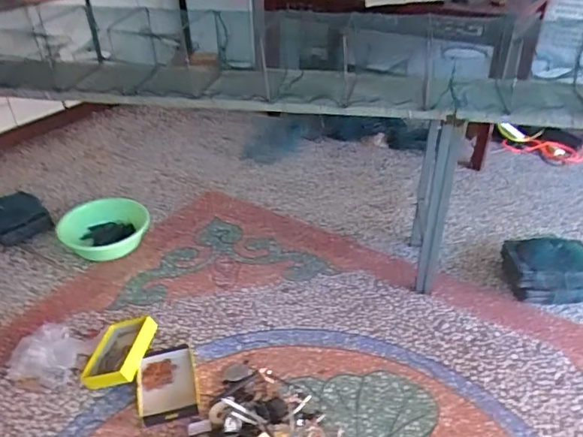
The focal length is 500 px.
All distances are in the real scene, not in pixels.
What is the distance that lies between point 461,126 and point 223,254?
905 millimetres

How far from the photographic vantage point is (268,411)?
1.27 m

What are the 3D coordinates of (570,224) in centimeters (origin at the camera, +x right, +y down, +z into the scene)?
(114.5, 2.3, 204.3)

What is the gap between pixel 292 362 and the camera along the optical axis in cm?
146.9

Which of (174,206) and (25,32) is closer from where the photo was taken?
(25,32)

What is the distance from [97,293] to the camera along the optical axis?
5.401 feet

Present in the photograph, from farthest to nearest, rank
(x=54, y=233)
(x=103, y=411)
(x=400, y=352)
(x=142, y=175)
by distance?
(x=142, y=175), (x=54, y=233), (x=400, y=352), (x=103, y=411)

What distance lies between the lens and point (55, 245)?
1.77 m

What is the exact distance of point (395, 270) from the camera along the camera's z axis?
175.5 cm

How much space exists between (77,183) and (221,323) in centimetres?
99.1

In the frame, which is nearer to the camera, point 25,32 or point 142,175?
point 25,32

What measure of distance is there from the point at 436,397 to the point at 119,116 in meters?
1.83

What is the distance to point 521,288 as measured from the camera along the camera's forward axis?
5.382 ft

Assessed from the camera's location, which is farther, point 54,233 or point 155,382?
point 54,233

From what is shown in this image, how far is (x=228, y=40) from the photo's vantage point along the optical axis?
1269 mm

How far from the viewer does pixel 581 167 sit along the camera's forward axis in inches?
94.85

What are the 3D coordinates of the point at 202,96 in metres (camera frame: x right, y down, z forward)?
(-0.232, -0.319, 1.300)

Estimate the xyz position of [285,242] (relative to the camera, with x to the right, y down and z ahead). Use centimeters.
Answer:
(-2.1, 9.3, 189.7)

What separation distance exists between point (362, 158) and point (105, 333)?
136.4cm

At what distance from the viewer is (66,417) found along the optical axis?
1.31 meters

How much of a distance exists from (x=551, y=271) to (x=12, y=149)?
218.6 cm

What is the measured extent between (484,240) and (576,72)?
2.441 feet

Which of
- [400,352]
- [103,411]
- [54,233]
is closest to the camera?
[103,411]
